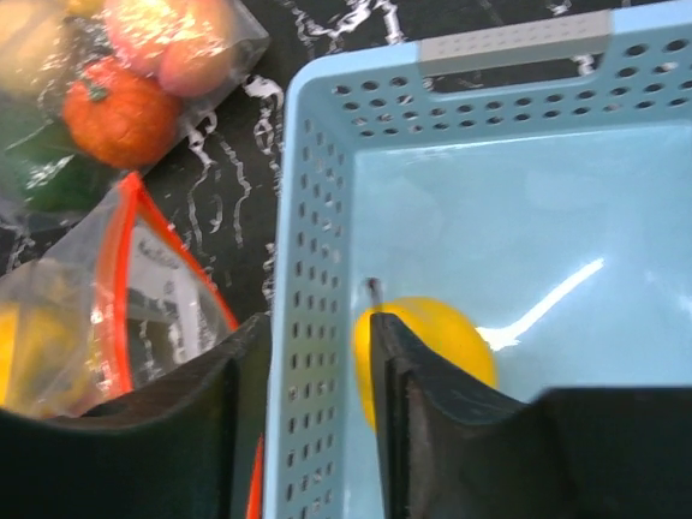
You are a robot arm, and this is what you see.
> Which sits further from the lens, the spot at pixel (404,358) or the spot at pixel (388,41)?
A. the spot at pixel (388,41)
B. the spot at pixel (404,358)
A. the spot at pixel (388,41)
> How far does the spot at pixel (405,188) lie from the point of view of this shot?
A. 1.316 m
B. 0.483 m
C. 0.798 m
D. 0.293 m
D. 0.293 m
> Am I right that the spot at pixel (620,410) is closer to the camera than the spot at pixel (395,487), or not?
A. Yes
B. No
A. Yes
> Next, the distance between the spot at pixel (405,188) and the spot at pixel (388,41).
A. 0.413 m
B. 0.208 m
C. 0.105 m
C. 0.105 m
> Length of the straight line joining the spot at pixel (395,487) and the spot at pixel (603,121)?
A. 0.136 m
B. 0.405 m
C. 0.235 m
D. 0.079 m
C. 0.235 m
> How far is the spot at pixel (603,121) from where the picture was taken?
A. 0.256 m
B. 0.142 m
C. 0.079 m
A. 0.256 m
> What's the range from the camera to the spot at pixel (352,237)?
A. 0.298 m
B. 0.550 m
A. 0.298 m
